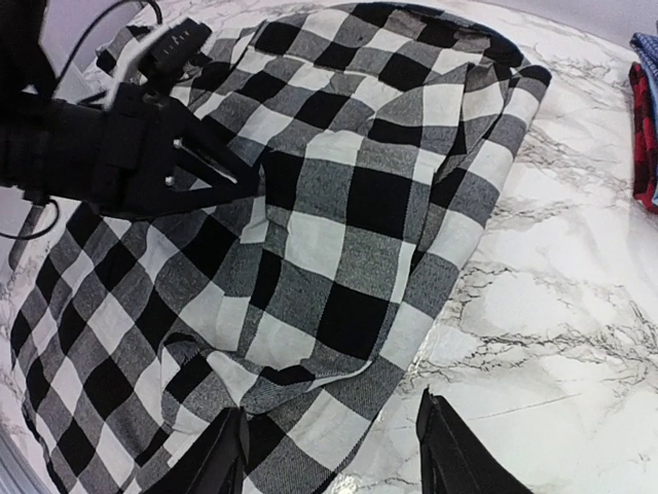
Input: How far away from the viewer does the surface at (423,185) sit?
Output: The surface at (423,185) sits about 215 mm away.
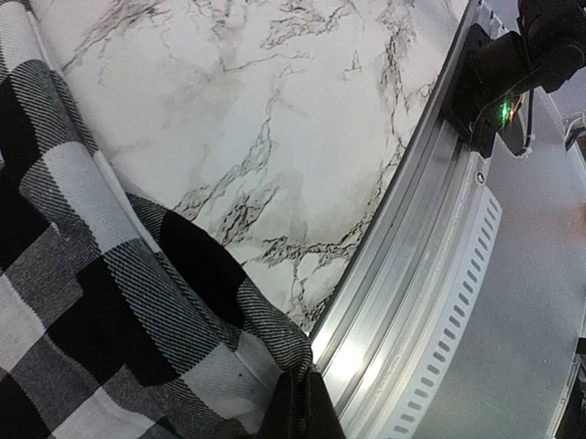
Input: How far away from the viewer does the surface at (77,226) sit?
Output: The surface at (77,226) sits about 104 mm away.
